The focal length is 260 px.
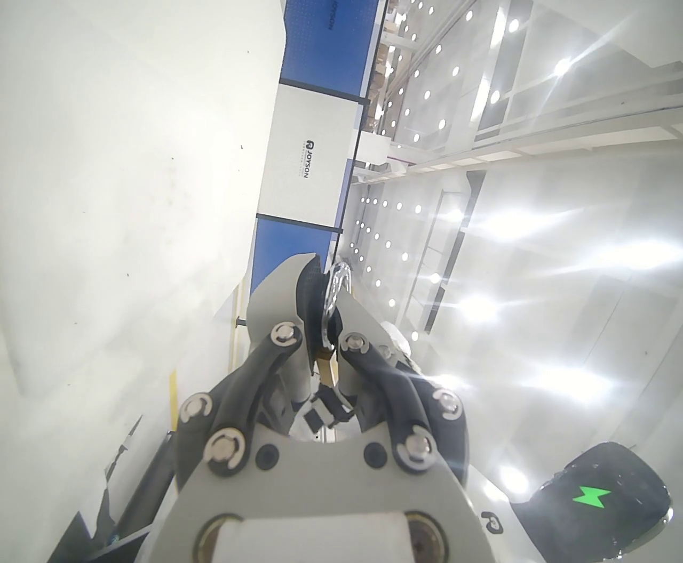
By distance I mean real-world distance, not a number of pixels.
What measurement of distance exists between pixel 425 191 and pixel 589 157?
316.3 centimetres

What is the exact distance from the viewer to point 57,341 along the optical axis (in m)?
0.144

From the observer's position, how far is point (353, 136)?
9.276 feet

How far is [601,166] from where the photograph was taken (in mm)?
2729

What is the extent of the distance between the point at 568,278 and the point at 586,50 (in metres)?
2.638

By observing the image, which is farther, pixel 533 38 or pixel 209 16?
pixel 533 38

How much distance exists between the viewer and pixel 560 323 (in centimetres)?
301.1

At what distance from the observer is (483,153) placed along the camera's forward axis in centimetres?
405.1

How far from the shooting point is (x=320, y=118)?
2739 millimetres

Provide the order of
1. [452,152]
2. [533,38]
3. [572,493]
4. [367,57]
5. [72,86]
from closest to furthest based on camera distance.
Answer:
[72,86], [572,493], [367,57], [533,38], [452,152]

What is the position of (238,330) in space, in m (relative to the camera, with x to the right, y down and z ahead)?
(-1.378, 0.723, 3.755)

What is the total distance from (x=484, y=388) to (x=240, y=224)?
4522 millimetres

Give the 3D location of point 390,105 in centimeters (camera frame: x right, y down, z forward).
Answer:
(158.4, -472.5, 669.7)

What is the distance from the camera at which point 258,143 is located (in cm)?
54.7

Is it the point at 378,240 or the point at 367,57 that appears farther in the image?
the point at 378,240

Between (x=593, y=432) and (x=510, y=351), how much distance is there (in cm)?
125.9

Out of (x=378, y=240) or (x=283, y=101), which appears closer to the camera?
(x=283, y=101)

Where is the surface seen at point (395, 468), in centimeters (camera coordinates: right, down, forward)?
(1.6, 4.6, 6.1)

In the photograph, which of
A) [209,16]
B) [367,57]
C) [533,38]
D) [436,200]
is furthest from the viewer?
[436,200]

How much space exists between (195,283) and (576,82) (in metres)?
4.424

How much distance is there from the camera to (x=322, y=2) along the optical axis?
7.699 ft

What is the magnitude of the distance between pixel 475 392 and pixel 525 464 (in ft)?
3.608

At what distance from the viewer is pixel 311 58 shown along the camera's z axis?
2529 mm
